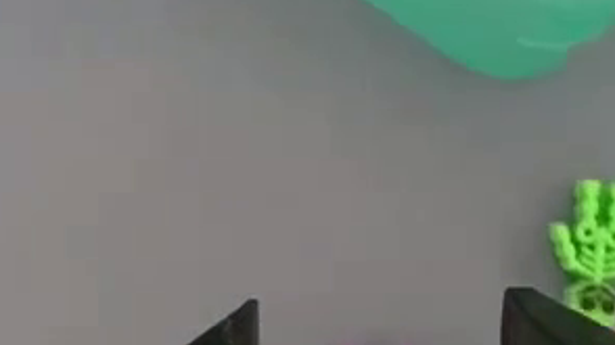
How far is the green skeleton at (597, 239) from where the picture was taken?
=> about 15.4 cm
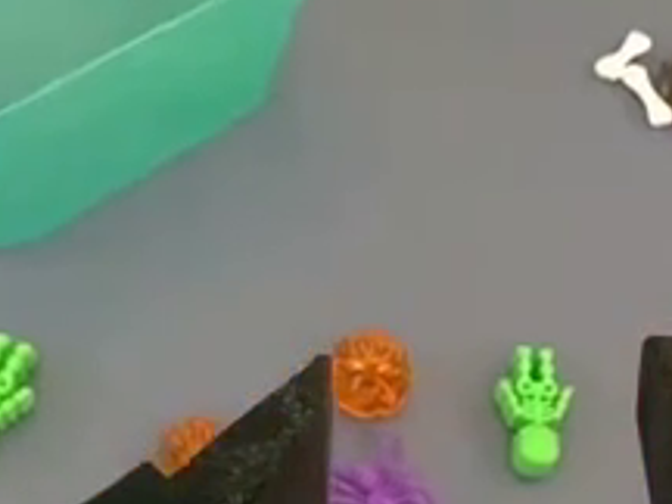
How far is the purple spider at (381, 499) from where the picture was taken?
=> about 25.8 cm
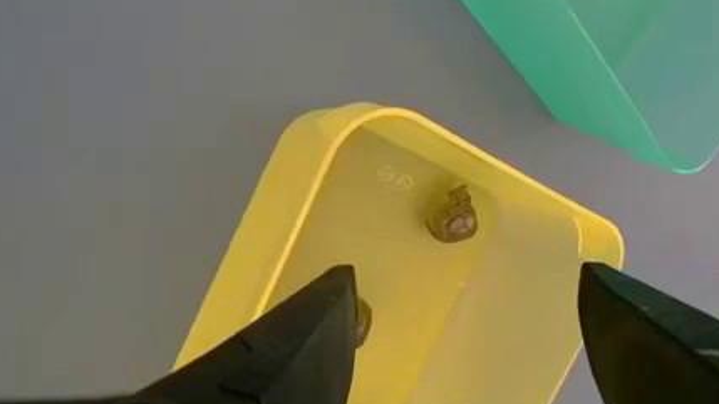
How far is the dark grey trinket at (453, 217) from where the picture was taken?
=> about 22.1 cm
